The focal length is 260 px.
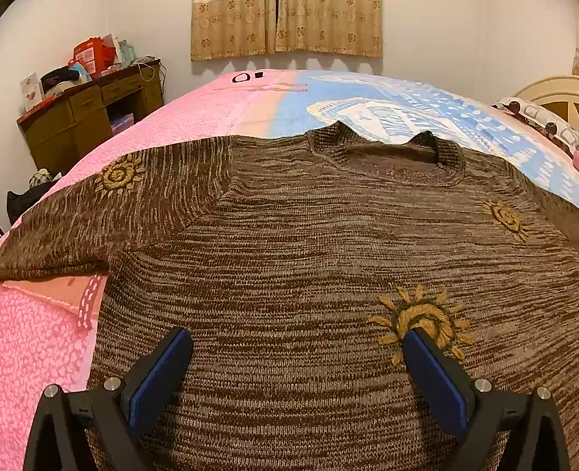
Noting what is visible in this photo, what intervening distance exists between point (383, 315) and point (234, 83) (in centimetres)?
80.9

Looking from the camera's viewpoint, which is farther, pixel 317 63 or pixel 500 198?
pixel 317 63

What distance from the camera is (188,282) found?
0.403 ft

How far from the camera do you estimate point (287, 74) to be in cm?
83.6

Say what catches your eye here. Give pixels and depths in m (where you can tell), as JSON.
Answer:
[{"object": "pink cover", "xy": [16, 344]}, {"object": "brown knit sweater", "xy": [315, 268], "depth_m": 0.129}, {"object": "wooden desk", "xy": [85, 116]}]

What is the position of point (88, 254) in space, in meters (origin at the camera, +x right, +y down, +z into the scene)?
(-0.130, 0.009, 0.126)

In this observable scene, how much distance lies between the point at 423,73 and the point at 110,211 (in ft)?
7.471

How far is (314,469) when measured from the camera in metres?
0.060

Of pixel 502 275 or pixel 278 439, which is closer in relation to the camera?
pixel 278 439

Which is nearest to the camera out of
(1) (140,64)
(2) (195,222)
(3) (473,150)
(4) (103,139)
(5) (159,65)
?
(2) (195,222)

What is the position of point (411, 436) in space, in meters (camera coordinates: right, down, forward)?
(0.046, 0.075, 0.065)

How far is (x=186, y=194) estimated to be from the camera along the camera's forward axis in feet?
0.593

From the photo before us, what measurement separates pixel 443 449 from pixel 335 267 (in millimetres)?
103

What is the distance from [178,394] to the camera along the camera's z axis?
0.080 m

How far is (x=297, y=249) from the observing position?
0.140m

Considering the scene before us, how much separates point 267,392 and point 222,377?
1.9 cm

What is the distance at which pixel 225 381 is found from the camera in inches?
3.38

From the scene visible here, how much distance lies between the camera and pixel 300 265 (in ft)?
0.429
